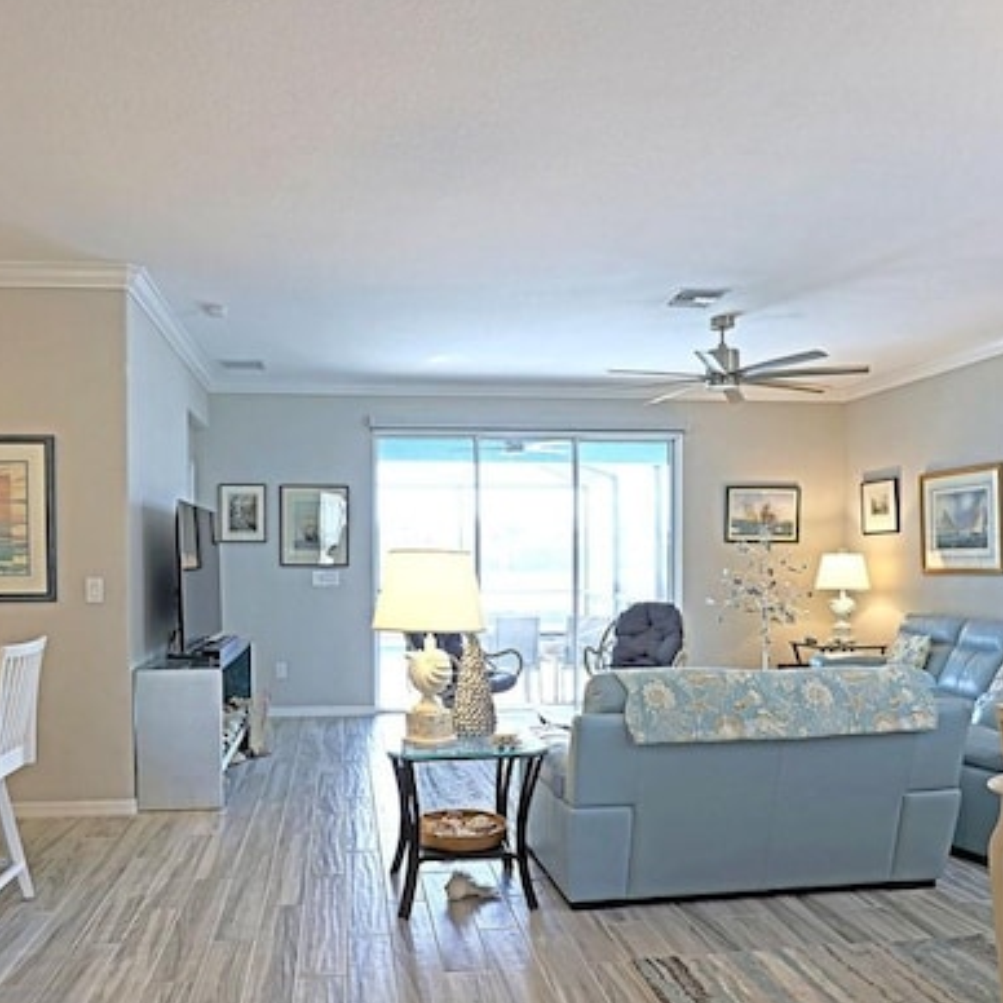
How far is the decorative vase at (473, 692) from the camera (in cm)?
353.3
